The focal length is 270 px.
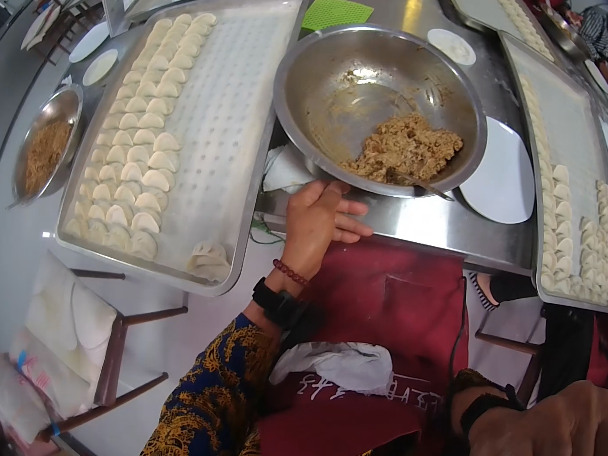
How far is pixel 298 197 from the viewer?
312mm

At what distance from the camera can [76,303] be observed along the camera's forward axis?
46.6cm

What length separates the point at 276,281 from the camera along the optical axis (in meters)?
0.28

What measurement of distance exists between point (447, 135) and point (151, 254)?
17.53 inches

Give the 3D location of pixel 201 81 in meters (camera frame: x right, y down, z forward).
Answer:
(-0.177, -0.271, 0.411)

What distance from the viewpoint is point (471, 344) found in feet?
2.87

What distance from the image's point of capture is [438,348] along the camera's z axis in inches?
13.00

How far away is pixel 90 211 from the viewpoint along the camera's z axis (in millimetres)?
351

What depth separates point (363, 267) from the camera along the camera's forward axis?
1.500 ft

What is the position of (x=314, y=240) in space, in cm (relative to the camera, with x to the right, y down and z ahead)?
(1.1, 1.3, 28.7)

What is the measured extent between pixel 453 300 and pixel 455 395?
199 mm

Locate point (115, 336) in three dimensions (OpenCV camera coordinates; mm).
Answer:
(-469, 271, 513)

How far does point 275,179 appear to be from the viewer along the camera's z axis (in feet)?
1.15

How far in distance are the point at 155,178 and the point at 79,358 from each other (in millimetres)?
525

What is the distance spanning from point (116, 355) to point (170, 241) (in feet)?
1.55

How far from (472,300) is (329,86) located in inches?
35.14

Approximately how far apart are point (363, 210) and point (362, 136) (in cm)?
11.6

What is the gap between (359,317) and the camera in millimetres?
369

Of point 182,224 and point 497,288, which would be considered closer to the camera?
point 182,224
